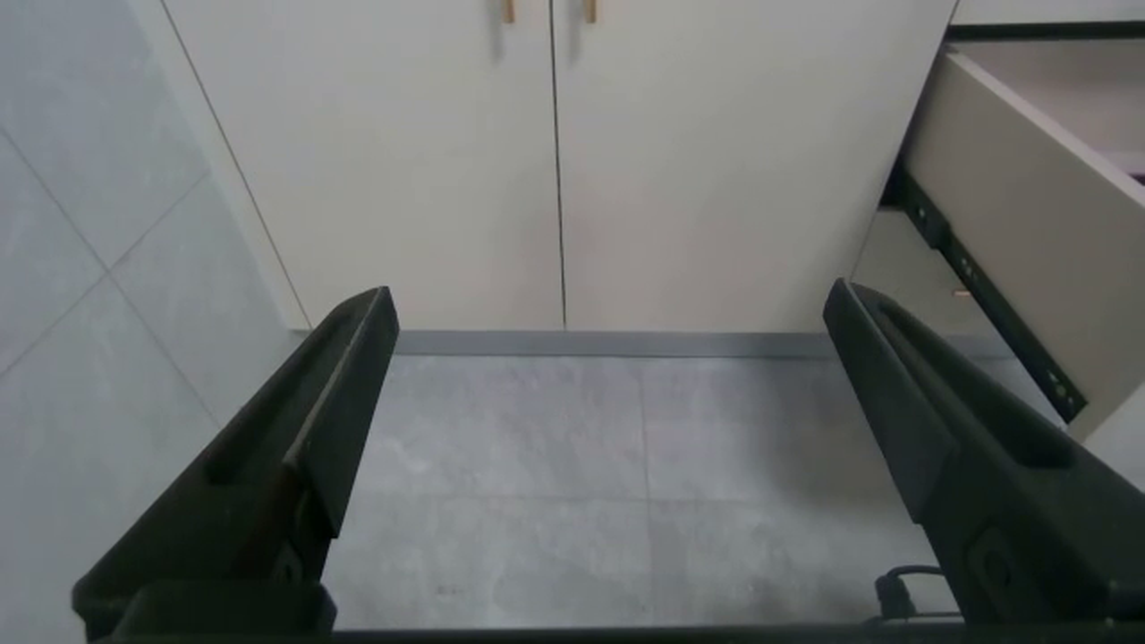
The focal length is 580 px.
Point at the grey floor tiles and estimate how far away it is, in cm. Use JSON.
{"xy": [535, 467], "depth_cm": 85.2}
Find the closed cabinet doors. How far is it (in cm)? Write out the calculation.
Location: (535, 161)
Opposite edges: (238, 164), (555, 164)
Size in the image = 555 - 238 = 317 px
True size ≈ 39.1 cm
Distance = focal length · true size / size in the image = 580 · 39.1 / 317 = 71.5 cm
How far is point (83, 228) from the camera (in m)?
0.539
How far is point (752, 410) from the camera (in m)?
0.924
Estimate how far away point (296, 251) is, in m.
0.803
